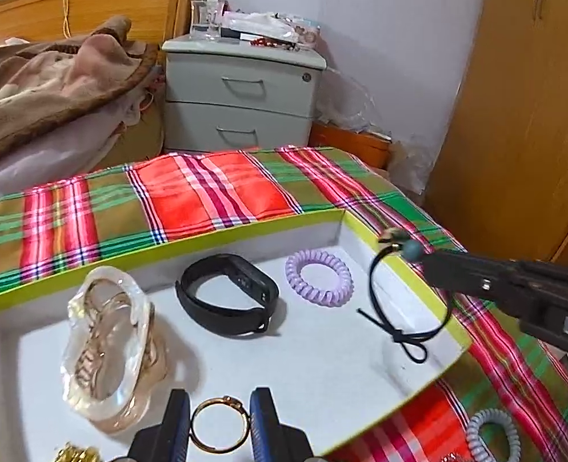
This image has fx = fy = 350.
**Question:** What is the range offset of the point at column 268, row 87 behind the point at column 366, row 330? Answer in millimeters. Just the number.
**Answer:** 624

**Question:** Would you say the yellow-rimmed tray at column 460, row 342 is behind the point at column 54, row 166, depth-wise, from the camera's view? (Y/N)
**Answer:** N

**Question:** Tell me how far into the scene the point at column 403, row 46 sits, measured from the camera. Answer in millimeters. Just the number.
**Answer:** 1187

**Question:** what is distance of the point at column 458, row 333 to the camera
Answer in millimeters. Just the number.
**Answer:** 214

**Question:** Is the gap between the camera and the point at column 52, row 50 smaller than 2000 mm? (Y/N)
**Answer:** Y

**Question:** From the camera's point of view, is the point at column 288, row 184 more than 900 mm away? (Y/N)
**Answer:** N

